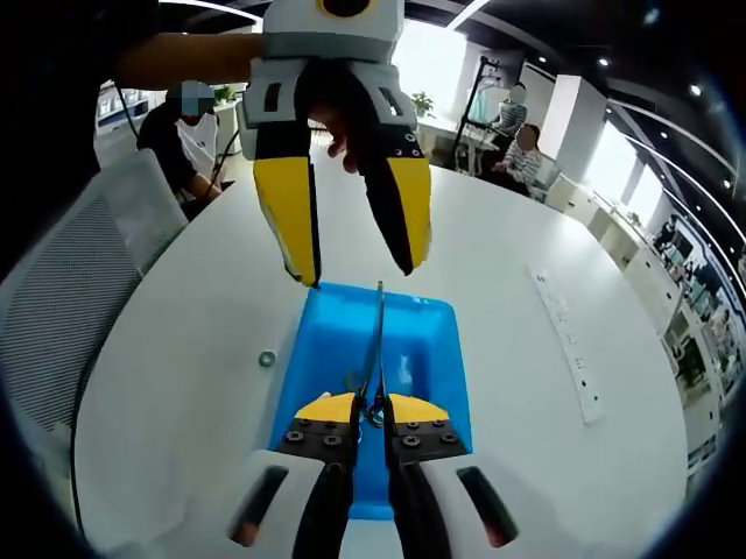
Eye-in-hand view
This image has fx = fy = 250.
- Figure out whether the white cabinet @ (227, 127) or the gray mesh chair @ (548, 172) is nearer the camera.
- the gray mesh chair
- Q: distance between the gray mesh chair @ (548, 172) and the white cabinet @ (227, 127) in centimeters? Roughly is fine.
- 359 cm
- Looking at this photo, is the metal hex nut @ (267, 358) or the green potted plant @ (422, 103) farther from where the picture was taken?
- the green potted plant
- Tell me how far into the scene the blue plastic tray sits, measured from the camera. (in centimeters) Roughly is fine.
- 23 cm
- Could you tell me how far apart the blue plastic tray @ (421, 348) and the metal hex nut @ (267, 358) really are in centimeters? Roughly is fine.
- 14 cm
